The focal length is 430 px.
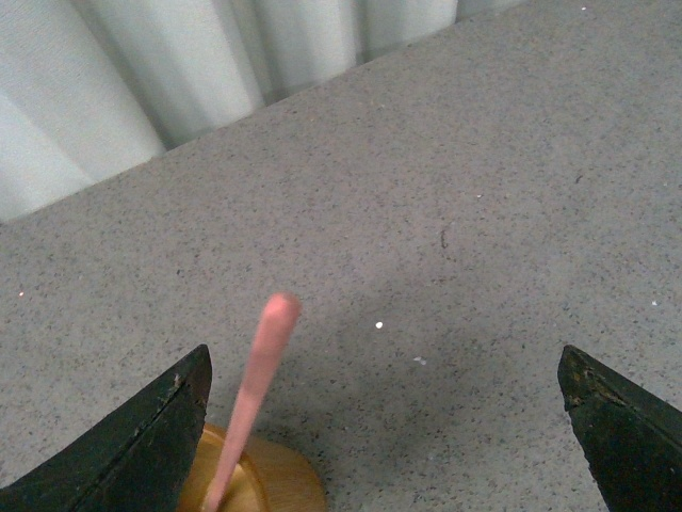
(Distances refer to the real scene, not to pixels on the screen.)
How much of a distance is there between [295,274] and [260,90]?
0.213 m

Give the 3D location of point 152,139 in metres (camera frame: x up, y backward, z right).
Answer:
(0.117, -0.404, -0.181)

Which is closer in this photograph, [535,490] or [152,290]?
[535,490]

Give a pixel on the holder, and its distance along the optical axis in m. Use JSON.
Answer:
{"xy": [254, 483], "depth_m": 0.152}

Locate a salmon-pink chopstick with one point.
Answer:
(254, 387)

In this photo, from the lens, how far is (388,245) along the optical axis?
33.4 cm

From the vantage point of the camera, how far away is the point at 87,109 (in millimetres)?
343

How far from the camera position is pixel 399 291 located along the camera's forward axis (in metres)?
0.316

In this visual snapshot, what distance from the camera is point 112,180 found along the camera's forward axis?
395 mm

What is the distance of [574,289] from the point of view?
0.302 m

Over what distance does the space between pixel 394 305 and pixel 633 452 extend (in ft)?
0.770

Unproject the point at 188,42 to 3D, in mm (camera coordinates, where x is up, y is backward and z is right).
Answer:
(185, -356, -130)

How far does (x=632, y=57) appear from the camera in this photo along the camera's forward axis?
1.318 feet

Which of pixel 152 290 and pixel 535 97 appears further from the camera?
pixel 535 97

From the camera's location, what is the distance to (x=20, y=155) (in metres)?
0.352

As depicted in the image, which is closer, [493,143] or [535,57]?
[493,143]

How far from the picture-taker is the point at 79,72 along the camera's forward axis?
0.322 meters

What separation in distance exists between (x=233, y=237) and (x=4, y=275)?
0.656 feet

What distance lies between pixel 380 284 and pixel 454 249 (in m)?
0.063
